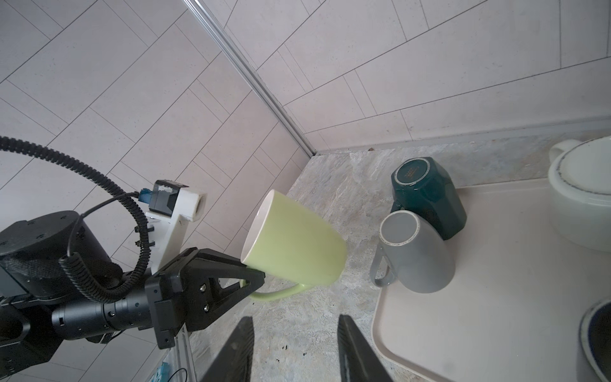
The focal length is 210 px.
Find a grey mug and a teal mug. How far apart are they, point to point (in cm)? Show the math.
Grey mug: at (416, 254), depth ~ 27.1 cm
Teal mug: at (426, 191), depth ~ 29.3 cm
Gap in the image plane ~ 8.0 cm
Depth gap = 29.3 - 27.1 = 2.2 cm
Straight-line distance = sqrt(gap in the image plane**2 + depth gap**2) = sqrt(8.0**2 + 2.2**2) = 8.3 cm
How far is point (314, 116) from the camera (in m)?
0.694
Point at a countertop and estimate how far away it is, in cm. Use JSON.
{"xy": [333, 185], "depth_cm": 65.0}
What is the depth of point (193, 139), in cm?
69.0
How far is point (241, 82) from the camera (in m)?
0.746
